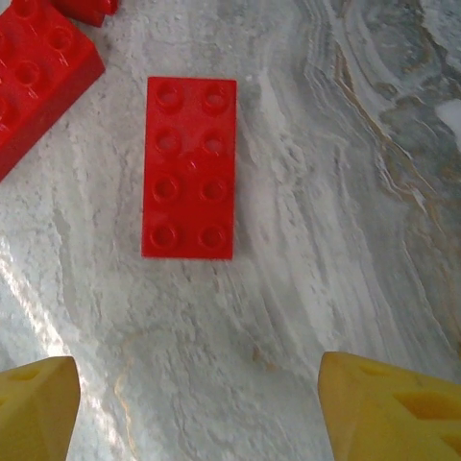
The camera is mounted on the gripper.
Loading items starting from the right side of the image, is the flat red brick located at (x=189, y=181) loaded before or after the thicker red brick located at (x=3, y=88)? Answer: Before.
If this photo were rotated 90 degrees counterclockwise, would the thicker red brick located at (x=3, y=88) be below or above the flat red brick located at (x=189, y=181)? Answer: Below.
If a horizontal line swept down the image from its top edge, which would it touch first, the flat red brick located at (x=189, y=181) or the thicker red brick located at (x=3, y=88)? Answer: The thicker red brick.
